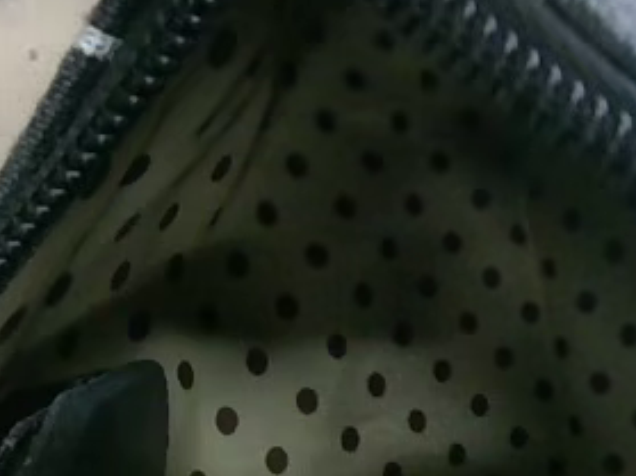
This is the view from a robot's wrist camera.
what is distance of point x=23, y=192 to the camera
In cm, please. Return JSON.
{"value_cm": 6.7}
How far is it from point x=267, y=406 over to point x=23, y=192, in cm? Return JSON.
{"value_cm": 5.4}
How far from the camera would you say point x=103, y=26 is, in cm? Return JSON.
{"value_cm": 6.7}
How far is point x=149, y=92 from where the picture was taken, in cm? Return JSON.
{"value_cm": 6.4}
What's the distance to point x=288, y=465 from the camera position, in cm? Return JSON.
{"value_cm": 11.3}
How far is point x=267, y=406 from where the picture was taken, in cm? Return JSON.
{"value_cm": 11.2}
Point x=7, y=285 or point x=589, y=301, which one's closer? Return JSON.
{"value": "point x=7, y=285"}
